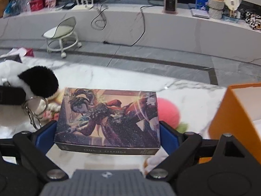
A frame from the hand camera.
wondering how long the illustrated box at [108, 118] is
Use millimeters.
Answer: About 75 mm.
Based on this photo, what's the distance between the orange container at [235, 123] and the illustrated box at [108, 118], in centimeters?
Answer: About 21.4 cm.
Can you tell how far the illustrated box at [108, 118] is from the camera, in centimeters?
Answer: About 12.7 cm.
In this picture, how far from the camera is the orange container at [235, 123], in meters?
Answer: About 0.210 m.
